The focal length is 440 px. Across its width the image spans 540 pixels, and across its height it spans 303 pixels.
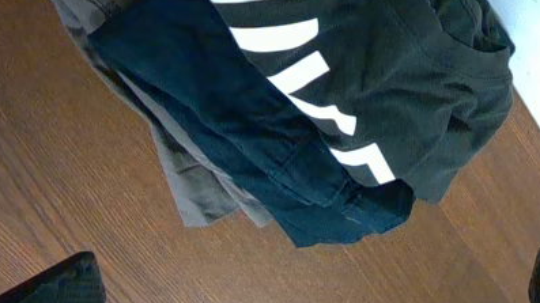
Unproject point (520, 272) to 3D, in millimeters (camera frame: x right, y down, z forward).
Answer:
(268, 130, 453)

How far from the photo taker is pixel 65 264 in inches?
3.61

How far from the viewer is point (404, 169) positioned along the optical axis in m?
0.299

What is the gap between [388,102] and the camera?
0.914 feet

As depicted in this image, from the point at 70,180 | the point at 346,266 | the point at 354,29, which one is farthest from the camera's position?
the point at 346,266

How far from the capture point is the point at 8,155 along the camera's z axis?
342 mm

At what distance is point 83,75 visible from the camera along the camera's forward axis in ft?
1.142

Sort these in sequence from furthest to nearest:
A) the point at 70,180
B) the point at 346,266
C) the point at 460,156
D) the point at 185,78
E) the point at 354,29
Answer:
the point at 346,266, the point at 70,180, the point at 460,156, the point at 185,78, the point at 354,29

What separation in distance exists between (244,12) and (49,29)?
17.5cm

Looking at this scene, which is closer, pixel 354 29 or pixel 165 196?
pixel 354 29

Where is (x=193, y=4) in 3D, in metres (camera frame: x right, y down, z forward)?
(-0.048, -0.094, 0.282)

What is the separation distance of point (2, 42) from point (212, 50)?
0.163 meters

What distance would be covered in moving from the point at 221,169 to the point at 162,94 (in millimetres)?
65

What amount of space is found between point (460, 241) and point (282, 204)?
223mm

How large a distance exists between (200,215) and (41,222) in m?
0.115

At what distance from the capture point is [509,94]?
0.327 metres

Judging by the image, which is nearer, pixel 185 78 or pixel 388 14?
pixel 388 14

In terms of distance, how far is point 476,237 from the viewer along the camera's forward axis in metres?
0.438

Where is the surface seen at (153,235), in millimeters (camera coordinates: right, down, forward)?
(-91, 66, 367)

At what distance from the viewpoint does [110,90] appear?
1.153 ft

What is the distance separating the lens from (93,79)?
35.0cm

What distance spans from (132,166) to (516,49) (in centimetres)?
36.9

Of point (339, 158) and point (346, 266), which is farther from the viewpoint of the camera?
point (346, 266)
